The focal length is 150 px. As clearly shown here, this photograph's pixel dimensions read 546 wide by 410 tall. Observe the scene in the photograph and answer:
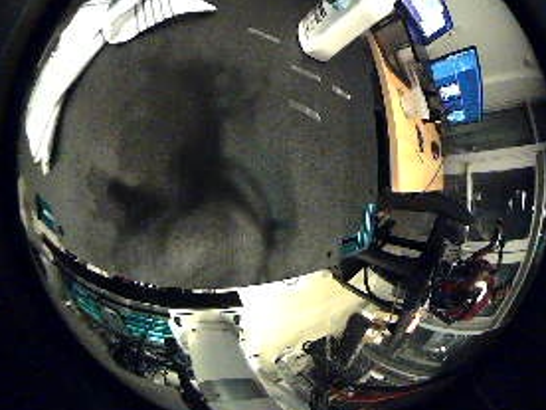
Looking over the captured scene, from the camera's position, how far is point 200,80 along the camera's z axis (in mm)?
108

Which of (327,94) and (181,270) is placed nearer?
(181,270)

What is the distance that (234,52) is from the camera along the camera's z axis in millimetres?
111

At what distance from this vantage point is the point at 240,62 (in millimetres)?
117

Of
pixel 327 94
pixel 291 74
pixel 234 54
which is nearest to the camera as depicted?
pixel 234 54

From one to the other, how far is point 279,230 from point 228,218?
59 millimetres

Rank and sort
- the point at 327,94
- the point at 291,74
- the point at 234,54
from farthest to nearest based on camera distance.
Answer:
the point at 327,94 > the point at 291,74 > the point at 234,54

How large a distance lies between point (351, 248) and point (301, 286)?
123.9cm

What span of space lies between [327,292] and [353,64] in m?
1.770

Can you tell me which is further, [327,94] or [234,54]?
[327,94]

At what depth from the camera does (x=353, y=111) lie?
195mm

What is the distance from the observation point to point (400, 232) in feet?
4.877

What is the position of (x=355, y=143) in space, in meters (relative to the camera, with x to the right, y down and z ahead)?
(0.134, -0.094, 0.204)

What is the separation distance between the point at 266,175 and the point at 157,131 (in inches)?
4.62

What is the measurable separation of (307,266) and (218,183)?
0.155 metres

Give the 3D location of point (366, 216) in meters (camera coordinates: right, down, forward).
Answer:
(0.166, 0.029, 0.240)

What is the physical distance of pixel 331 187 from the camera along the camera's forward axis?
7.65 inches

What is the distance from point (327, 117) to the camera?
0.176m

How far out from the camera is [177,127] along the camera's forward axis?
4.44 inches

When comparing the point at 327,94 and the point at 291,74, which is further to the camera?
the point at 327,94

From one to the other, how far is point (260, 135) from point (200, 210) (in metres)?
0.097

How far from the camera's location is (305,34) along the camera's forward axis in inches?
4.61

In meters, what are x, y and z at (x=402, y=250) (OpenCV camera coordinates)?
(1.459, 0.634, 1.360)
